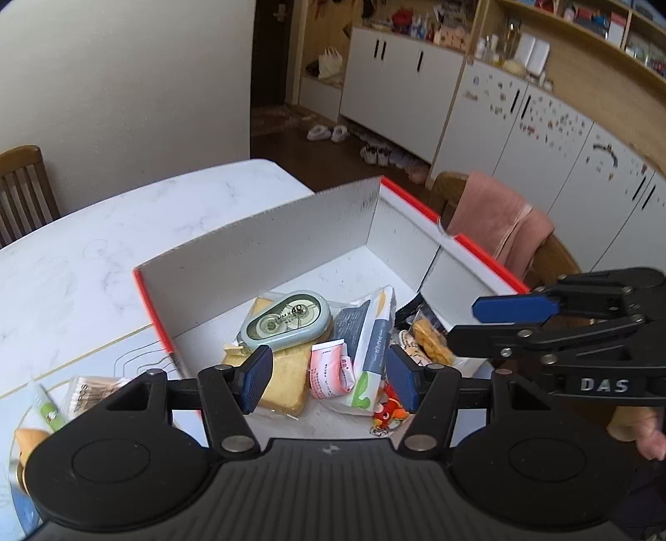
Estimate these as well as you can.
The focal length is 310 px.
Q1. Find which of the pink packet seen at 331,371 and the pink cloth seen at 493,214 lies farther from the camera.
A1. Farther: the pink cloth

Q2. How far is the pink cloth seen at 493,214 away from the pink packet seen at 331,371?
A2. Just about 48.7 cm.

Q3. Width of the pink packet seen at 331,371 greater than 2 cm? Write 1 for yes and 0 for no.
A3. 1

